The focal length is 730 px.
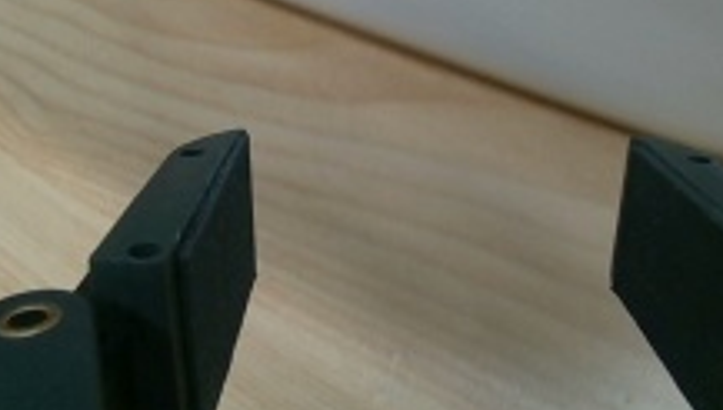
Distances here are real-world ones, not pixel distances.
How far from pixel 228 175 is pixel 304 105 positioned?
0.404 feet

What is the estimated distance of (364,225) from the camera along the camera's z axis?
0.639 ft

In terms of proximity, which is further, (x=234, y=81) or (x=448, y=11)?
(x=234, y=81)

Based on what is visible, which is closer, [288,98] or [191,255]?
[191,255]

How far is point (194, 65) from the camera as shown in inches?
8.88

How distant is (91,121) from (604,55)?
0.15m

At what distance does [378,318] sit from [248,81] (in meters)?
0.09

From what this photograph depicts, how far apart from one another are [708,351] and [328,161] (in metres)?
0.13

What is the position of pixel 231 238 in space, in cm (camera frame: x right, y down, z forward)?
(-1.7, 0.4, 9.5)

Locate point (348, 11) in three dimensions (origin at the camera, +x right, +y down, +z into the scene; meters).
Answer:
(-0.004, -0.057, 0.211)

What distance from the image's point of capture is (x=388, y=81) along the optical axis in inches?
8.50

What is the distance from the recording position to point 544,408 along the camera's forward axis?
0.17 m

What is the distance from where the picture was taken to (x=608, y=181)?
0.641 feet

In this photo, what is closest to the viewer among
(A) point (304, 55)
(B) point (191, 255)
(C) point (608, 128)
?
(B) point (191, 255)

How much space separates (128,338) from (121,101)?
0.16 metres

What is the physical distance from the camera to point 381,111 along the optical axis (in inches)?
8.33

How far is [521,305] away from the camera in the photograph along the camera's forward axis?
18.2cm

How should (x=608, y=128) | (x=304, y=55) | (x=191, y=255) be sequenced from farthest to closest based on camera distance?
(x=304, y=55)
(x=608, y=128)
(x=191, y=255)

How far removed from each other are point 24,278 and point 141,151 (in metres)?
0.05

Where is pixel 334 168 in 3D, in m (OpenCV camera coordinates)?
(-0.007, -0.010, 0.203)

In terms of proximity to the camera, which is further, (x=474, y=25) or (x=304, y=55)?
(x=304, y=55)

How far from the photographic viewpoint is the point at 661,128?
18.9 cm

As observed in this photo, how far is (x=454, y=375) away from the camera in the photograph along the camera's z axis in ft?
0.57
